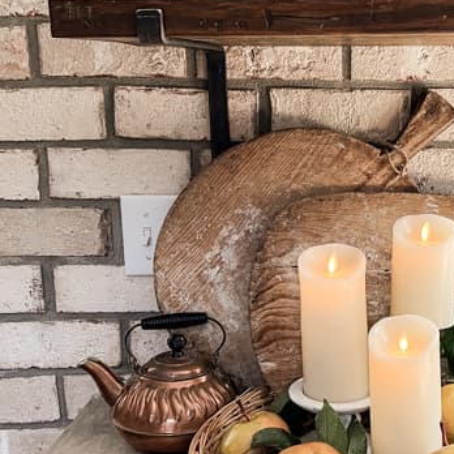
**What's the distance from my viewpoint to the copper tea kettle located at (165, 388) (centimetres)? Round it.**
148cm or so.

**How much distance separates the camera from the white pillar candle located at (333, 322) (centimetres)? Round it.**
The white pillar candle located at (333, 322) sits about 140cm away.

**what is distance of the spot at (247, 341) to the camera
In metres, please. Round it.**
Looks like 1.61m.

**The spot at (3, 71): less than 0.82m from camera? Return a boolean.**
False

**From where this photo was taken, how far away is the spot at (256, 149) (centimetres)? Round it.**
It's about 159cm away.

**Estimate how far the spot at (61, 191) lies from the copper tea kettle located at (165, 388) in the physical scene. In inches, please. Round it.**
Straight line: 14in.

